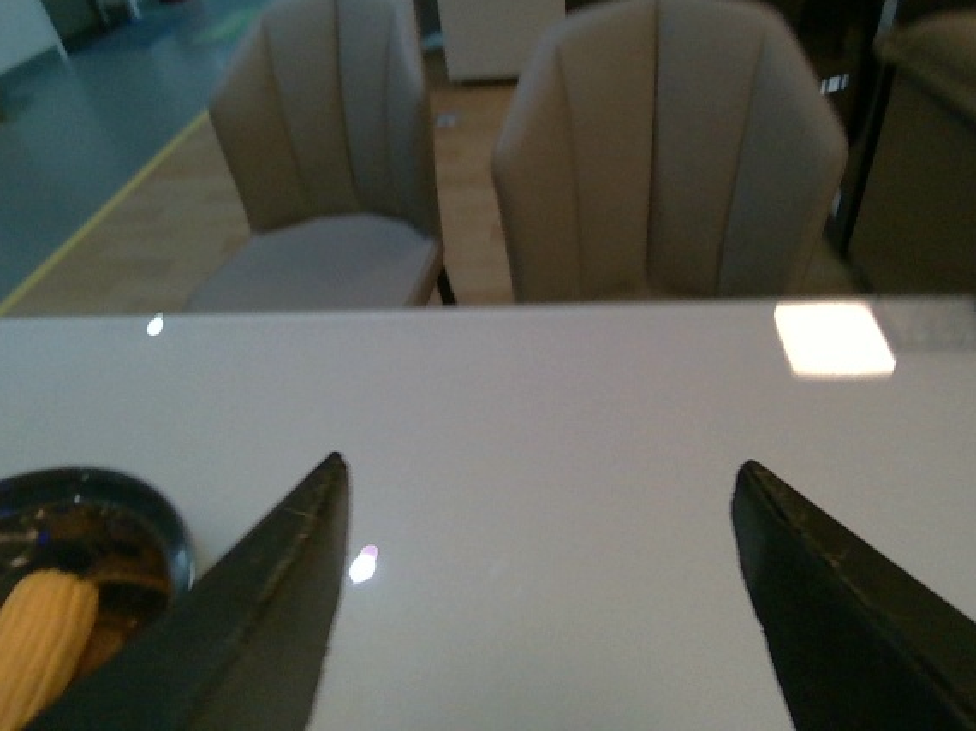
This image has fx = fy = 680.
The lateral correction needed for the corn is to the left.
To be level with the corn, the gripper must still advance 15.9 centimetres.
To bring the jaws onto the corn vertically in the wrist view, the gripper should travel 28.9 centimetres down.
